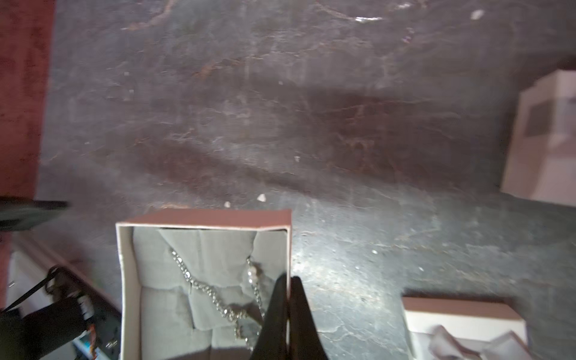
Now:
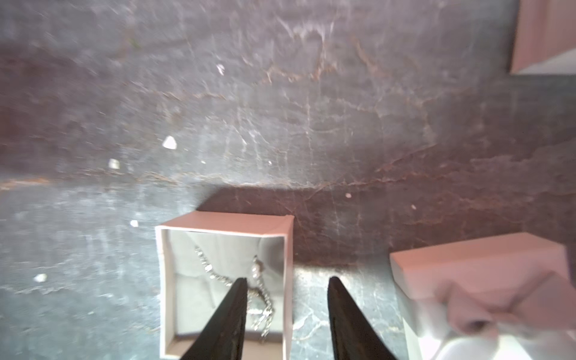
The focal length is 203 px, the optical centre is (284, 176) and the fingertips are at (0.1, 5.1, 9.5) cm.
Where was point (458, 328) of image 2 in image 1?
[438, 357]
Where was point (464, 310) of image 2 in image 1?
[445, 347]
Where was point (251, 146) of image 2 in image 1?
[312, 208]
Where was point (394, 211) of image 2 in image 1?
[406, 269]
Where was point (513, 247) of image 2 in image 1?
[490, 313]
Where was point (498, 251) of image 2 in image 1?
[478, 313]
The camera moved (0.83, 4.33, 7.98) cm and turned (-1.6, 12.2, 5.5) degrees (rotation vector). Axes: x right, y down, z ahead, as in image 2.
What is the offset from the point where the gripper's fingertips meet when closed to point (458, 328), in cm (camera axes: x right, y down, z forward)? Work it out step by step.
Match in image 1: (438, 357)
Lens distortion: small
Without the rotation = (438, 357) rotated by (1.6, -12.2, -5.5) degrees = (389, 314)
Disparity in x = 389 - 458 = -69 px
Pixels from centre = 389 - 284 = 105 px
Depth = (focal length * move right - pixels from centre * move ahead) / disparity = (203 * 0.83 - 105 * 7.98) / (-69) = (168.49 - 837.9) / (-69) = -669.41 / (-69) = 9.7 cm
Right of the camera ~ 8.4 cm
Down from the camera ~ 6.8 cm
Offset = (right, down, depth) - fingertips = (8.4, 6.8, 9.7) - (0.1, 5.1, 9.5) = (8.3, 1.7, 0.2) cm
Would the fingertips close on that exact spot? no
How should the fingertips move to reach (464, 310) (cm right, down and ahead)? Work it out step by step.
Match in image 1: (445, 347)
Lens distortion: small
Without the rotation = (445, 347) rotated by (1.6, -12.2, -5.5) degrees = (394, 304)
Disparity in x = 394 - 464 = -70 px
Pixels from centre = 394 - 284 = 110 px
Depth = (focal length * move right - pixels from centre * move ahead) / disparity = (203 * 0.83 - 110 * 7.98) / (-70) = (168.49 - 877.8) / (-70) = -709.31 / (-70) = 10.1 cm
Right of the camera ~ 9.0 cm
Down from the camera ~ 6.3 cm
Offset = (right, down, depth) - fingertips = (9.0, 6.3, 10.1) - (0.1, 5.1, 9.5) = (8.9, 1.2, 0.6) cm
Would the fingertips close on that exact spot? no
